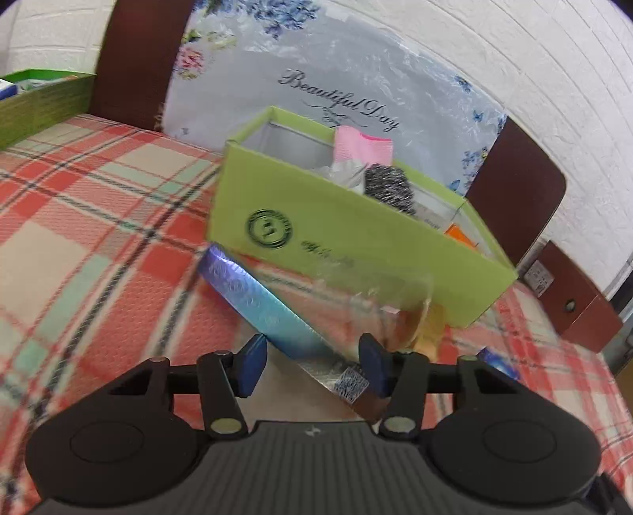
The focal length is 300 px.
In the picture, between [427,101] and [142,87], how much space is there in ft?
1.377

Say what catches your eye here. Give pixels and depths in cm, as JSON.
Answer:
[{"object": "iridescent long box", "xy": [272, 317], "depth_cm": 15.0}]

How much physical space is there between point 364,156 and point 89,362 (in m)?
0.299

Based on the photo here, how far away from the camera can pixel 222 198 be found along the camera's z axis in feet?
0.669

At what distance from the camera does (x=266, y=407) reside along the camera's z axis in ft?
0.493

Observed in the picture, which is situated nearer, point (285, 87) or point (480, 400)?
point (480, 400)

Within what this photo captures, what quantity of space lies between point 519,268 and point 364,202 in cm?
51.6

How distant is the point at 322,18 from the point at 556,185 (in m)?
0.487

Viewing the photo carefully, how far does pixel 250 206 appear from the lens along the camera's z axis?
0.677ft

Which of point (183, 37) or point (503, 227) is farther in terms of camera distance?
point (503, 227)

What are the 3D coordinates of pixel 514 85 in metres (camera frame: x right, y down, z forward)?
(0.324, -0.293, 0.318)

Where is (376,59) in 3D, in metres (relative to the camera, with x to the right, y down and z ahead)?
(0.085, -0.276, 0.311)

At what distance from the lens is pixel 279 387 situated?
0.538 feet

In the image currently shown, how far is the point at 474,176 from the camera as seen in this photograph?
401mm

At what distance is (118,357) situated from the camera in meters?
0.133

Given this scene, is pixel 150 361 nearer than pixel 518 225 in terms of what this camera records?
Yes

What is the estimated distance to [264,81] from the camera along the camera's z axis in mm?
333

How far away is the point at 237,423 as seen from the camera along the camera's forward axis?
0.062 metres
